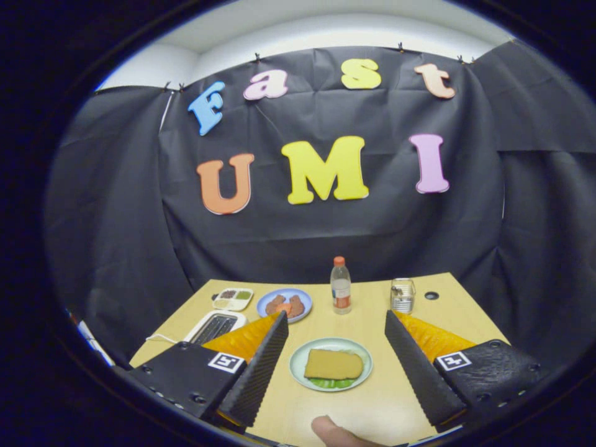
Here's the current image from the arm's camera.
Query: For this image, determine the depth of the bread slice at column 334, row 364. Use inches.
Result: Close to 13.9 in.
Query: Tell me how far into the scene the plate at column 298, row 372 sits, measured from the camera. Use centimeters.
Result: Close to 35.5 cm.
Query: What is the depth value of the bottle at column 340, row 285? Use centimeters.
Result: 55.6 cm from the camera.
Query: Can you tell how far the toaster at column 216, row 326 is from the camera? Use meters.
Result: About 0.390 m.
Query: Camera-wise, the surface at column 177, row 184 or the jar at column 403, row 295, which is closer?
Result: The jar at column 403, row 295 is in front.
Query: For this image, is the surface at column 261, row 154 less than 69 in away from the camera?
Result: yes
